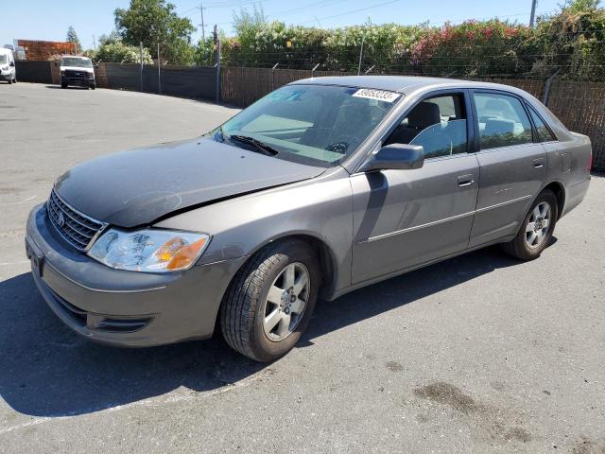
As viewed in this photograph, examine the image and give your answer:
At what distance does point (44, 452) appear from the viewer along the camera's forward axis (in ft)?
7.59

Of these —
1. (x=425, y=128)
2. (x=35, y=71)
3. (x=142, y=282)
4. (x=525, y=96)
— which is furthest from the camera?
(x=35, y=71)

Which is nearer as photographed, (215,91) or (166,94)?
(215,91)

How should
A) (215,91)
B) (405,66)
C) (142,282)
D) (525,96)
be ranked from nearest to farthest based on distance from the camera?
(142,282) → (525,96) → (405,66) → (215,91)

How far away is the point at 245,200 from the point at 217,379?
1024 mm

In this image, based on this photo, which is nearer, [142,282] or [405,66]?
[142,282]

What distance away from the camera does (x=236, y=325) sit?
2.84 m

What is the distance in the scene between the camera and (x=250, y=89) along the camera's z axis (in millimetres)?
22562

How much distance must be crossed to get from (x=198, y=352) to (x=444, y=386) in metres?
1.48

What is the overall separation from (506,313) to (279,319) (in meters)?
1.94

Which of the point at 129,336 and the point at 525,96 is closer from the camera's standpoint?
the point at 129,336

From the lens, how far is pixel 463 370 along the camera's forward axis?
3.19m

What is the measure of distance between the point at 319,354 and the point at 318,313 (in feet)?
1.88

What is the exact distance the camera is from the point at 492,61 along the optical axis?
14180 millimetres

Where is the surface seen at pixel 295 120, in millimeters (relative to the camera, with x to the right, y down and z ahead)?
(-55, -827, 4016)

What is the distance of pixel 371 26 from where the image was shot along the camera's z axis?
18.7 metres

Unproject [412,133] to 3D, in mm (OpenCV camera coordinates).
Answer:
(799, -675, 3748)

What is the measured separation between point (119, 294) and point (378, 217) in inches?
66.3

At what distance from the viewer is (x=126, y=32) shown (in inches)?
2176

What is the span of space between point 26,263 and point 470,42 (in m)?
13.8

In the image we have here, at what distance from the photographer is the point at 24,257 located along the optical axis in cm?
437

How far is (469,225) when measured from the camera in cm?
412

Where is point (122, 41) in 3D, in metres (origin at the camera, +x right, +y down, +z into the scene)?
(-19.40, -20.01, 55.66)
